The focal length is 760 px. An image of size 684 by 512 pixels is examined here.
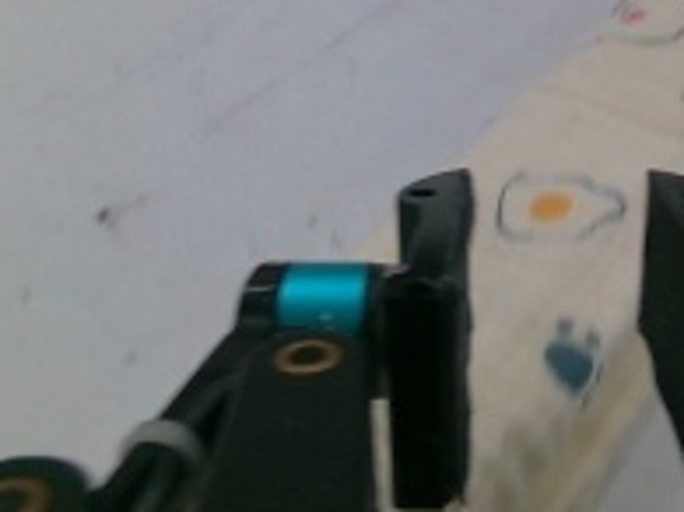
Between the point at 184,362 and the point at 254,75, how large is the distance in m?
0.101

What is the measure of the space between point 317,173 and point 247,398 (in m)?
0.155

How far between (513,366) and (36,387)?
10.5 cm

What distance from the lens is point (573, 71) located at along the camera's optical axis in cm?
21.4

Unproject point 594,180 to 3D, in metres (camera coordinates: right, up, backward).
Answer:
(0.063, 0.019, -0.184)

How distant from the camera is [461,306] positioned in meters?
0.082

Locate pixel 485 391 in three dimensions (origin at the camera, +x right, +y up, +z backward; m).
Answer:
(0.025, -0.023, -0.131)

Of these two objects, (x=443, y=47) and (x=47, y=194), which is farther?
(x=443, y=47)

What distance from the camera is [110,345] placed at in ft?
0.613

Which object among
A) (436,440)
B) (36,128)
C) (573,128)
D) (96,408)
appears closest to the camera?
(436,440)

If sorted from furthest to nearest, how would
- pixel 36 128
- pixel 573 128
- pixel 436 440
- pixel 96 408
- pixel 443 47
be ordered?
pixel 443 47 > pixel 36 128 > pixel 573 128 > pixel 96 408 > pixel 436 440

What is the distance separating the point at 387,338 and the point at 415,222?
0.70 inches

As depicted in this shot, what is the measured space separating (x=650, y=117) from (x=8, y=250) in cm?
16.8

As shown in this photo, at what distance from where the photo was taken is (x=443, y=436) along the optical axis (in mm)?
83

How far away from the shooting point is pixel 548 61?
24.8cm

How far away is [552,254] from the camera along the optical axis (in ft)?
0.550

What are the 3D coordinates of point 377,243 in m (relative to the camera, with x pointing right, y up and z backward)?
(0.010, 0.003, -0.198)

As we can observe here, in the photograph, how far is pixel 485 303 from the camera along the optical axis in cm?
15.9

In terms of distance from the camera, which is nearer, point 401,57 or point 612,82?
point 612,82

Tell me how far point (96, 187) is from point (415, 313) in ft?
0.516

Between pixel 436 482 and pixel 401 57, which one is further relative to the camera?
pixel 401 57

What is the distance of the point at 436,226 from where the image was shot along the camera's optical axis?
89 mm

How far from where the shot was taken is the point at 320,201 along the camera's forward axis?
0.212 m
